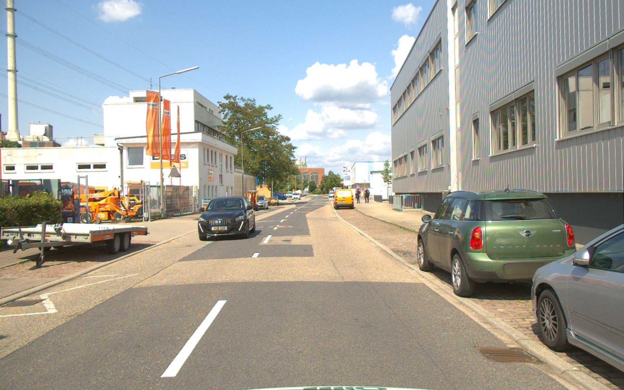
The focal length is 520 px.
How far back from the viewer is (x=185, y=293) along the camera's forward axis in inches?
322

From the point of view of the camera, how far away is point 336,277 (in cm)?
958

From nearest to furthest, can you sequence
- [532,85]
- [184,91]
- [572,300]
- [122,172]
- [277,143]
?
[572,300] < [532,85] < [122,172] < [184,91] < [277,143]

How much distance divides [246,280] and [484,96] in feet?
47.7

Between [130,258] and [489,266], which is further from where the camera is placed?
[130,258]

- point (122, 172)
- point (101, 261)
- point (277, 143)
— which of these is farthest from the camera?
point (277, 143)

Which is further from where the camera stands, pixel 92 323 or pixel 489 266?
pixel 489 266

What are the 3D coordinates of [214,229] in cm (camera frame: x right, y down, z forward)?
(-362, 127, 1849)

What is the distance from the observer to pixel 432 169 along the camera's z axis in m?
30.7

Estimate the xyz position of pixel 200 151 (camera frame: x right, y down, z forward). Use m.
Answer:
(-9.64, -3.16, 43.33)

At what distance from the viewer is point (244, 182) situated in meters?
65.5

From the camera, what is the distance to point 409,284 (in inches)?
356

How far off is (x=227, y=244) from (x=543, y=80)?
409 inches

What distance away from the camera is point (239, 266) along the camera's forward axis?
36.3 feet

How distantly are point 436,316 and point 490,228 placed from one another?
1712mm

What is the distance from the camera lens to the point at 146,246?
55.1ft

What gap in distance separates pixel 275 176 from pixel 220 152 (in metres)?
24.7

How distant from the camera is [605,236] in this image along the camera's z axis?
186 inches

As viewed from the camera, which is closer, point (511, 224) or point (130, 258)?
point (511, 224)

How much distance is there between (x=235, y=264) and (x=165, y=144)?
2758cm

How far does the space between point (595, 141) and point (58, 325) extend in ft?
36.8

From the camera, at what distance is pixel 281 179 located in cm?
7327

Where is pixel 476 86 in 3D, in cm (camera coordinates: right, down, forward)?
(653, -411, 2153)
